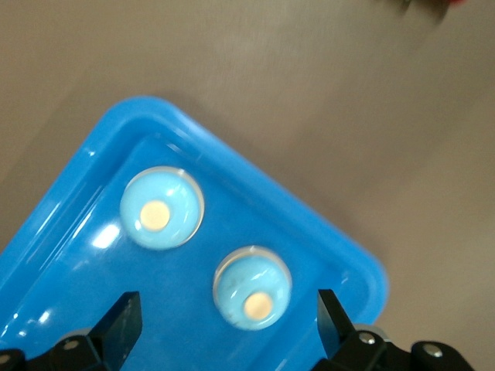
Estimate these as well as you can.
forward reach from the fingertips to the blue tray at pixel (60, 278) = 7.7 cm.
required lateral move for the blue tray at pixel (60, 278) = Left.
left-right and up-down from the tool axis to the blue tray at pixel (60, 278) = Left by 14.2 cm, down by 2.4 cm.
